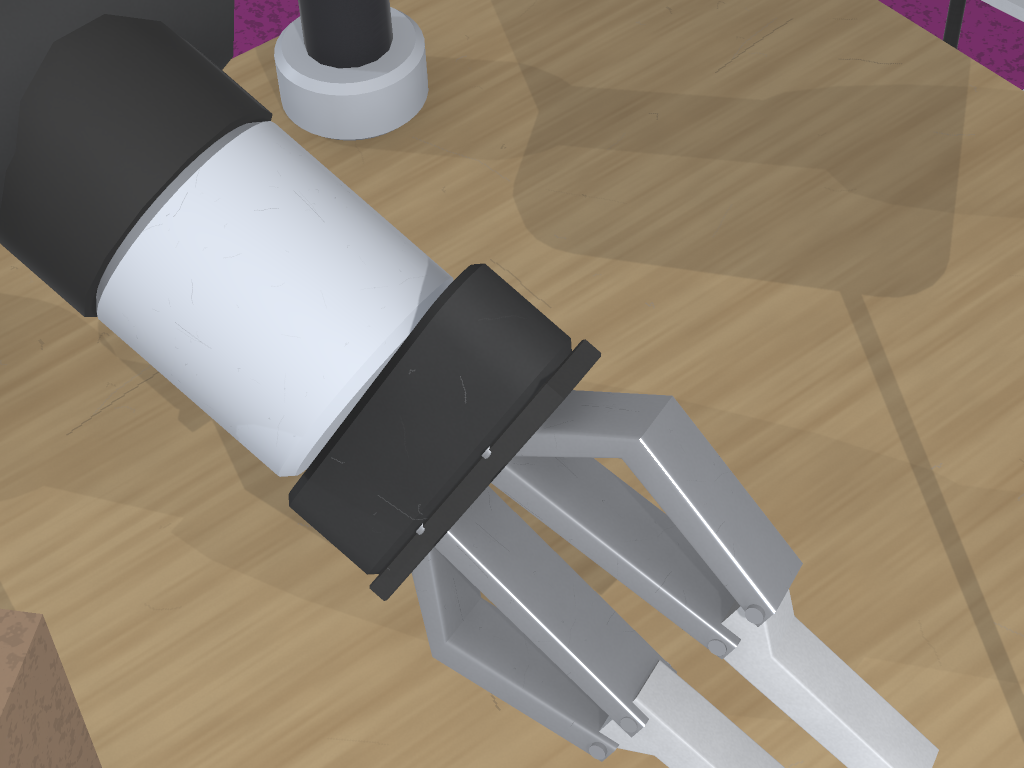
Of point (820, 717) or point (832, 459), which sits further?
point (832, 459)

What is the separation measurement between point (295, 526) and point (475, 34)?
0.323 metres

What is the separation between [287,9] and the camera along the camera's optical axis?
8.200 ft

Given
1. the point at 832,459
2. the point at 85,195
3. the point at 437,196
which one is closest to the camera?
the point at 85,195

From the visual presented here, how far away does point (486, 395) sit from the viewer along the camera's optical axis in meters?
0.423

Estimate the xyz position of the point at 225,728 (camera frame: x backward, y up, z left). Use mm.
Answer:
(-662, -126, 104)

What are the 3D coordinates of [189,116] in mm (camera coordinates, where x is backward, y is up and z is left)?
(-427, 63, 76)

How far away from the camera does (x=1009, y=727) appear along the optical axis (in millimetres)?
653

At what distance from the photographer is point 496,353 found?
0.418m

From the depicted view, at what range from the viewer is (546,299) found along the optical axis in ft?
2.636

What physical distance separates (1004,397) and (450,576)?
0.366 m

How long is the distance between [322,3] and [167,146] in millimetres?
430

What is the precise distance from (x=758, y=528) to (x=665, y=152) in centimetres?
46.2

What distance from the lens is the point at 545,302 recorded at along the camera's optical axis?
0.802m

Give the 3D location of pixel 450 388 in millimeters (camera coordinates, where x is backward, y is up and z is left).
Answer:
(-427, -1, 14)

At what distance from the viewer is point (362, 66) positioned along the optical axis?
0.862 m

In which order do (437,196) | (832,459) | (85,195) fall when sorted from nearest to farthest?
(85,195) → (832,459) → (437,196)

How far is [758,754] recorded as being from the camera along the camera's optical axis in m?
0.465

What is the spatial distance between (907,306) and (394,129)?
0.854 feet

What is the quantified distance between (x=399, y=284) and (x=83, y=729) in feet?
0.805

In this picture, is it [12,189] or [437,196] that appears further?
[437,196]

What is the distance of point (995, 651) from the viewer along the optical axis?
67.4 centimetres
